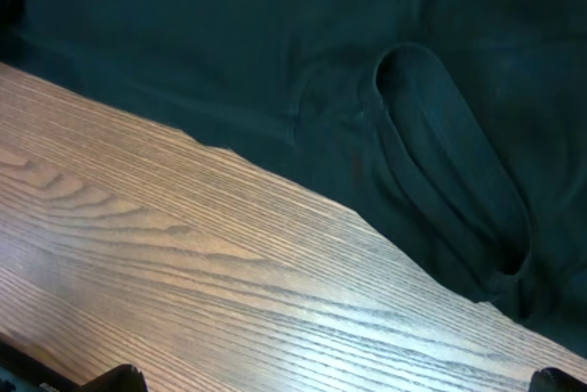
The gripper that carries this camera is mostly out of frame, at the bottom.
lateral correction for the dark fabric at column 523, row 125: right
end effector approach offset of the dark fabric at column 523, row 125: 19 centimeters
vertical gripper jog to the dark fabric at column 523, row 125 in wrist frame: up 2 centimeters
